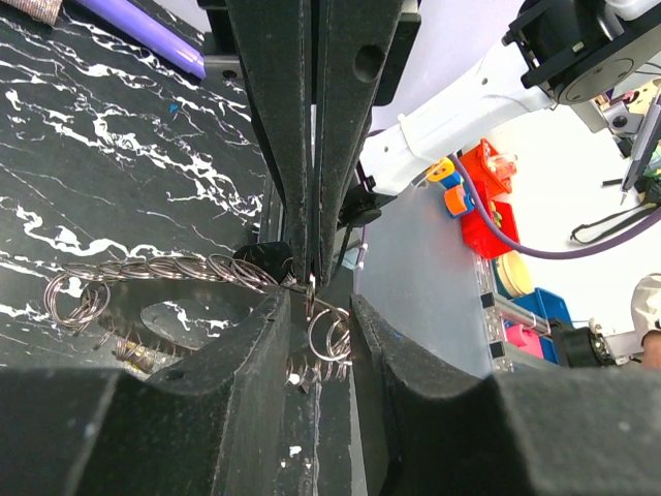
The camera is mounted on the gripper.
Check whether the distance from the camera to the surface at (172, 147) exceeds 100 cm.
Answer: Nope.
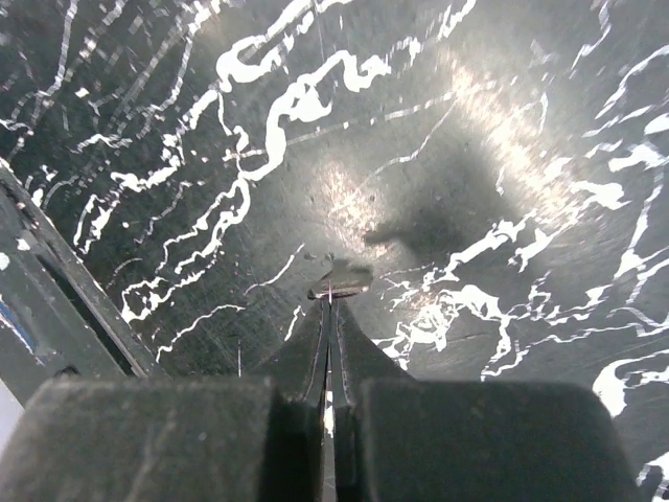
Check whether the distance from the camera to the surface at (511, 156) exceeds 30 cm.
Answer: Nope.
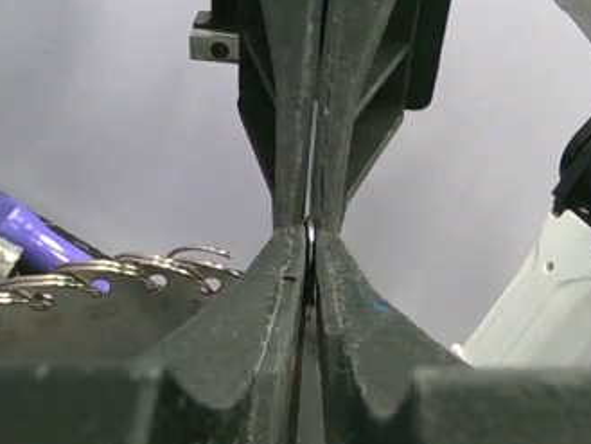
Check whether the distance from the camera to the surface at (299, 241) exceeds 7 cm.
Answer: Yep.
